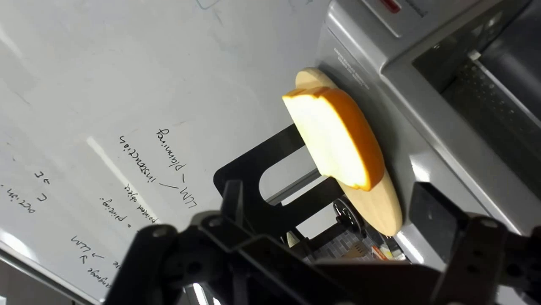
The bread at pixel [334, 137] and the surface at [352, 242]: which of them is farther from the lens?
I think the surface at [352, 242].

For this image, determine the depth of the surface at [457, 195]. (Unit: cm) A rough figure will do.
About 23 cm from the camera.

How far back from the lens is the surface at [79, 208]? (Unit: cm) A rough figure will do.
Its depth is about 97 cm.

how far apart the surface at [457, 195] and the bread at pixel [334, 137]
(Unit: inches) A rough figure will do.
Best guess: 4 in.

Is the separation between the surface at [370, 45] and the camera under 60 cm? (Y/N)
Y

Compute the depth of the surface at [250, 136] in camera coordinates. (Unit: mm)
The camera is 1113 mm from the surface at [250, 136].

